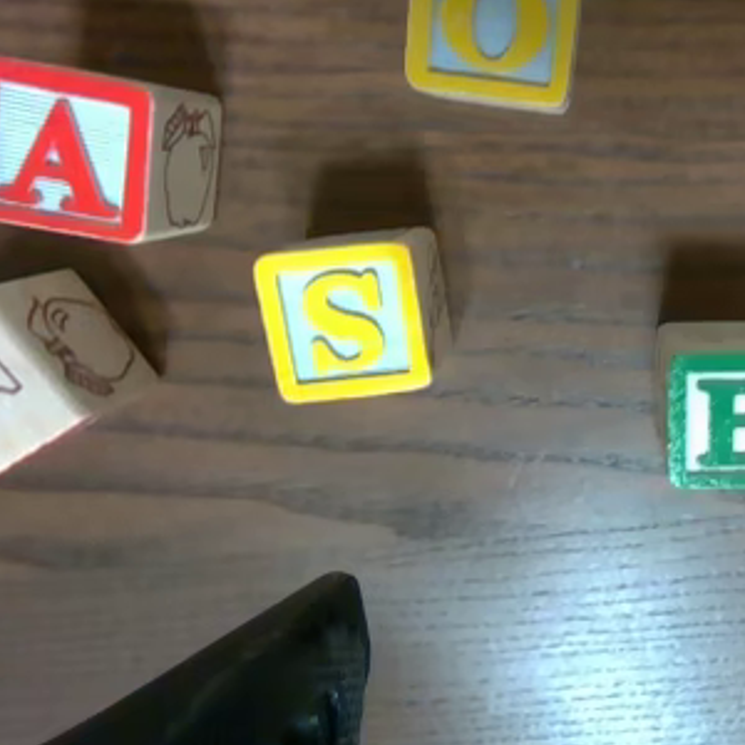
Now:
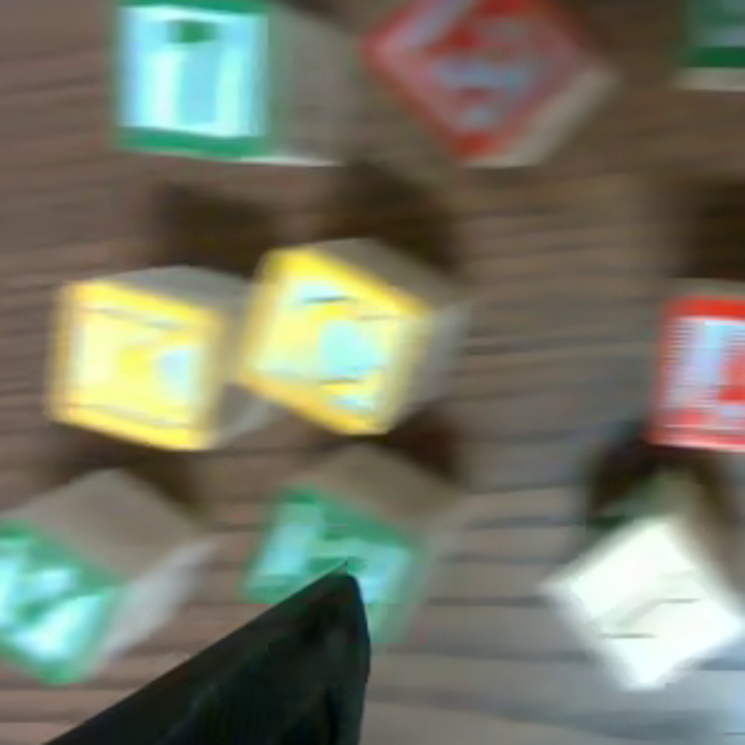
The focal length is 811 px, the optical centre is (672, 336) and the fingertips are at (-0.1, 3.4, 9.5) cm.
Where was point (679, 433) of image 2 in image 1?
[5, 210]
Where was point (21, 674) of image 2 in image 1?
out of view
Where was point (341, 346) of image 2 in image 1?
out of view
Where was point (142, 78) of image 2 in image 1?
out of view
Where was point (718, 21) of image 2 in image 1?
out of view
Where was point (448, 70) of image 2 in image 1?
out of view
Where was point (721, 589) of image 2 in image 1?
[57, 381]
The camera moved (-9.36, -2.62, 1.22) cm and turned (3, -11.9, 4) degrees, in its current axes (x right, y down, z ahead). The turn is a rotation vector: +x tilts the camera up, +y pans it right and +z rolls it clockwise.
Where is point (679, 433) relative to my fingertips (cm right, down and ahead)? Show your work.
In image 1: (5, 210)
Lens distortion: small
Corrected for the turn = (5, 210) rotated by (-3, 11.9, -4) degrees = (247, 302)
Parallax in x = 247 - 679 = -432 px
Pixels from centre = 247 - 672 = -425 px
Depth = (focal length * move right - pixels from centre * move ahead) / parallax = (811 * (-9.36) - (-425) * 1.22) / (-432) = (-7590.96 - (-518.5)) / (-432) = -7072.46 / (-432) = 16.4 cm
Right of the camera = (x - centre x) * depth / focal length = (679 - 672) * 16.4 / 811 = 0.1 cm
Down from the camera = (y - centre y) * depth / focal length = (433 - 336) * 16.4 / 811 = 2.0 cm
From the fingertips = (right, down, depth) - fingertips = (0.1, 2.0, 16.4) - (-0.1, 3.4, 9.5) = (0.2, -1.4, 6.9) cm
Between the fingers? no
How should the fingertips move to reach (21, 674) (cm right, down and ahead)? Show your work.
In image 1: out of view, so can't triangulate
Depth ~ 21.1 cm
Right of the camera ~ -17.2 cm
Down from the camera ~ 8.9 cm
From the fingertips = (right, down, depth) - fingertips = (-17.2, 8.9, 21.1) - (-0.1, 3.4, 9.5) = (-17.1, 5.5, 11.6) cm
Between the fingers? no
